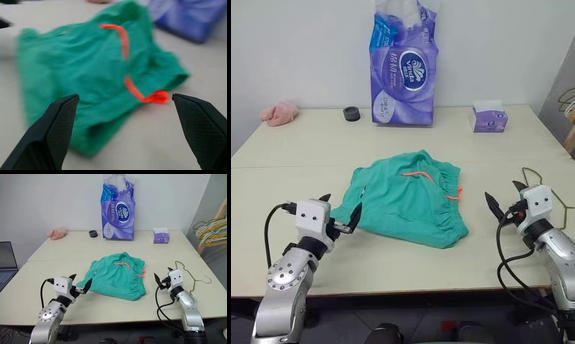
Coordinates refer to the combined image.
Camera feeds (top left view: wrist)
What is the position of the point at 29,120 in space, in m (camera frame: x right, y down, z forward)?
(-0.088, 0.038, 0.150)

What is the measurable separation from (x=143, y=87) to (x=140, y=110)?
0.041m

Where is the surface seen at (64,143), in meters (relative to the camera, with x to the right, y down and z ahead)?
(-0.025, 0.031, 0.073)

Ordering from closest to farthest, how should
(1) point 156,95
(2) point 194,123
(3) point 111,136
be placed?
(2) point 194,123 < (3) point 111,136 < (1) point 156,95

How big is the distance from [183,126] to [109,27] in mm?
233

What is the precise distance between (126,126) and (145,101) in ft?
0.163

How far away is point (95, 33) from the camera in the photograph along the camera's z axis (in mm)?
264

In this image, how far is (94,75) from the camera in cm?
19.2

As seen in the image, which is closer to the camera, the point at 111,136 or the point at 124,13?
the point at 111,136

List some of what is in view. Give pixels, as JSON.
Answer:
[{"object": "shorts", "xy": [82, 71]}]

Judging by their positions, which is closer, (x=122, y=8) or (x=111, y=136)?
(x=111, y=136)

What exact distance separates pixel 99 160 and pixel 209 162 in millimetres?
94

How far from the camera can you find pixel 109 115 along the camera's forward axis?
0.164 m

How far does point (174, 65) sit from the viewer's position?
0.250 metres

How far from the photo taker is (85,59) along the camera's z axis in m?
0.220

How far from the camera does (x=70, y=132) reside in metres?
0.086

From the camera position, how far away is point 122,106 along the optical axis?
0.178 m

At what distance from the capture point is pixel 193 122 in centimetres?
7.7
